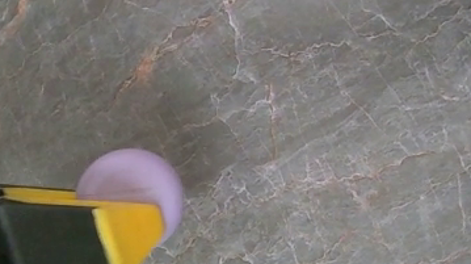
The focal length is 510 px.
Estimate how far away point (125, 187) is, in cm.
23.4
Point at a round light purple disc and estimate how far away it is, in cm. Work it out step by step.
Pixel: (137, 176)
Opposite edges: (94, 163), (182, 211)
Span in pixels = sqrt((182 - 94)^2 + (211 - 163)^2) = 100 px
True span ≈ 4.6 cm
Depth = focal length * true span / span in pixels = 510 * 4.6 / 100 = 23.5 cm
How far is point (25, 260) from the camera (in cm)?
19.0
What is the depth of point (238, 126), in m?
0.282
